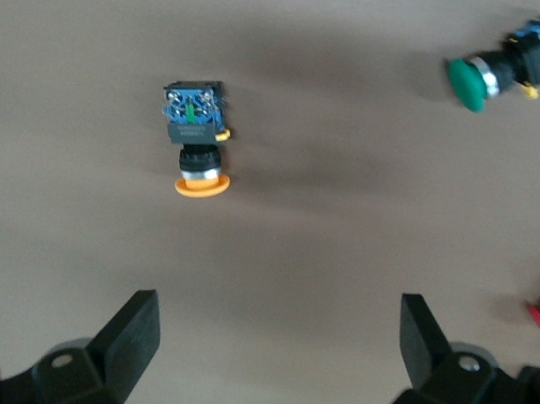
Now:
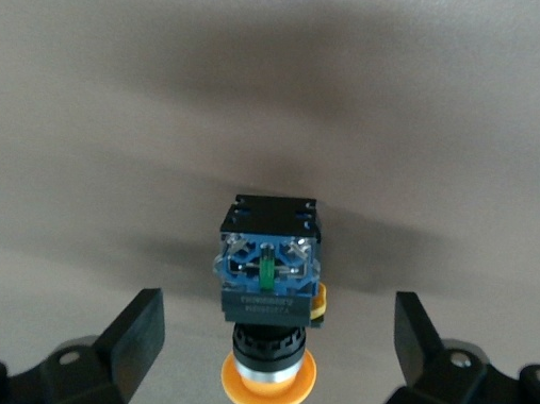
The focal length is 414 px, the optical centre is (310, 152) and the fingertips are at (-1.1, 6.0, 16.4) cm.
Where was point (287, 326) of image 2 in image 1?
[204, 144]
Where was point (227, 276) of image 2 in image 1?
[169, 116]
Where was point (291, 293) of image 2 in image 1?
[204, 123]
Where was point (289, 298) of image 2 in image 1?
[203, 126]
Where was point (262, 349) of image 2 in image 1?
[192, 158]
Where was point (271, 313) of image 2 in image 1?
[194, 136]
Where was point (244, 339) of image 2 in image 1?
[183, 156]
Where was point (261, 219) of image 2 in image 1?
[187, 85]
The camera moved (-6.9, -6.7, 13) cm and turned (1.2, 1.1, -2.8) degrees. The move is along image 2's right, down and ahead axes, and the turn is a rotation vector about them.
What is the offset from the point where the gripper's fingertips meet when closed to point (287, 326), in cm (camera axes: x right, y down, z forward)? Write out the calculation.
In image 1: (204, 144)
Lens distortion: small
With the camera's turn undone = (204, 144) rotated by (-1.2, -1.1, 2.8) degrees = (196, 147)
Disparity in y = 147 − 326 = -179 px
Pixels from centre = 147 − 152 = -5 px
Depth = (focal length × move down − pixels from centre × move ahead) / disparity = (414 × (-6.7) − (-5) × 13) / (-179) = (-2773.8 − (-65)) / (-179) = -2708.8 / (-179) = 15.1 cm
Right of the camera = (x − centre x) × depth / focal length = (287 − 310) × 15.1 / 414 = -0.8 cm
Down from the camera = (y − centre y) × depth / focal length = (326 − 152) × 15.1 / 414 = 6.3 cm
From the fingertips = (right, down, depth) − fingertips = (-0.8, 6.3, 15.1) − (-1.1, 6.0, 16.4) = (0.3, 0.3, -1.3) cm
Between the fingers? yes
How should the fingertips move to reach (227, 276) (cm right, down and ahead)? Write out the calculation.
In image 1: (169, 116)
Lens distortion: small
With the camera's turn undone = (169, 116) rotated by (-1.2, -1.1, 2.8) degrees = (162, 117)
Disparity in y = 117 − 276 = -159 px
Pixels from centre = 117 − 152 = -35 px
Depth = (focal length × move down − pixels from centre × move ahead) / disparity = (414 × (-6.7) − (-35) × 13) / (-159) = (-2773.8 − (-455)) / (-159) = -2318.8 / (-159) = 14.6 cm
Right of the camera = (x − centre x) × depth / focal length = (227 − 310) × 14.6 / 414 = -2.9 cm
Down from the camera = (y − centre y) × depth / focal length = (276 − 152) × 14.6 / 414 = 4.4 cm
From the fingertips = (right, down, depth) − fingertips = (-2.9, 4.4, 14.6) − (-1.1, 6.0, 16.4) = (-1.8, -1.6, -1.8) cm
Between the fingers? maybe
